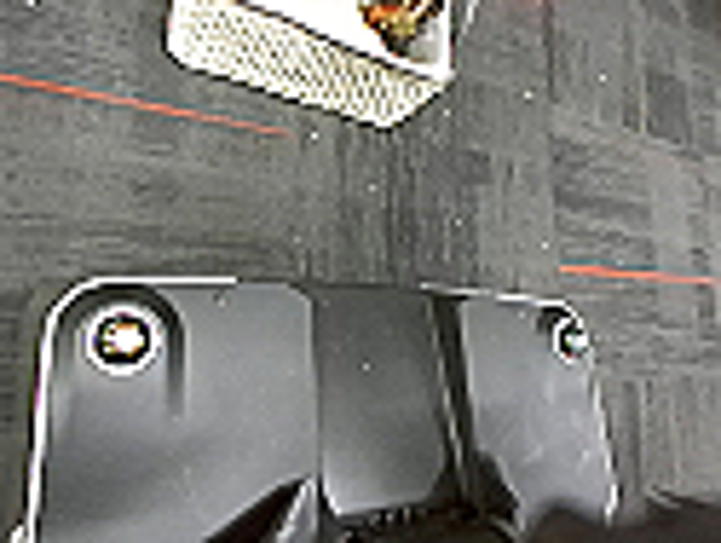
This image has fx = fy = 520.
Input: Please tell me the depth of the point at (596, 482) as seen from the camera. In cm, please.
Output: 66.2
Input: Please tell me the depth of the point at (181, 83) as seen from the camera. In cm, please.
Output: 77.2
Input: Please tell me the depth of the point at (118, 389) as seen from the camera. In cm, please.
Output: 42.4
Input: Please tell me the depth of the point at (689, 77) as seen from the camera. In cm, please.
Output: 149.7
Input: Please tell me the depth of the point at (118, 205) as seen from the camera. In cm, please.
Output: 70.6
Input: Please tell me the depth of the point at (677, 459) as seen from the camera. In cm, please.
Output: 121.3
